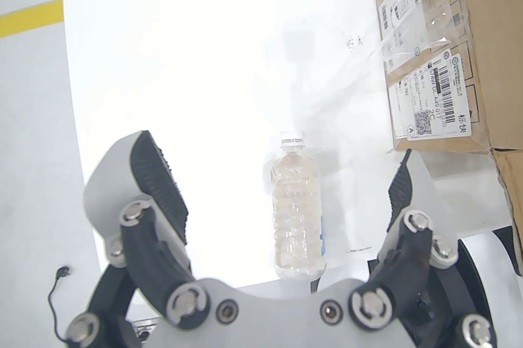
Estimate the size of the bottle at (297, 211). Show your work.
True size ≈ 17.0 cm
Endpoints: (294, 130), (300, 279)
Size in pixels = √((300 − 294)² + (279 − 130)²) = 149 px
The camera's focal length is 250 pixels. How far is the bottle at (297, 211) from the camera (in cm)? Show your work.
Distance from the camera = focal length × true size / size in pixels = 250 × 17.0 / 149 = 28.5 cm
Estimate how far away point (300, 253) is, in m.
0.28
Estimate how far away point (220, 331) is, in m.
0.06
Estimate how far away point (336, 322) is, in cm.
5.7
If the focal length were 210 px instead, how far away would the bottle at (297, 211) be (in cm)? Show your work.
Distance from the camera = focal length × true size / size in pixels = 210 × 17.0 / 149 = 24.0 cm
